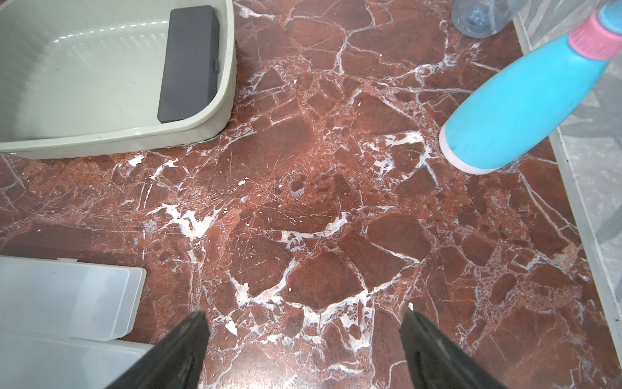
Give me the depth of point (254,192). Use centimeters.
28.6
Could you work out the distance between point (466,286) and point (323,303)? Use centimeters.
16.2
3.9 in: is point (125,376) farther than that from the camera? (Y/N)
N
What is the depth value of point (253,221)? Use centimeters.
27.5
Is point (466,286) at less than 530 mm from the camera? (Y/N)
Y
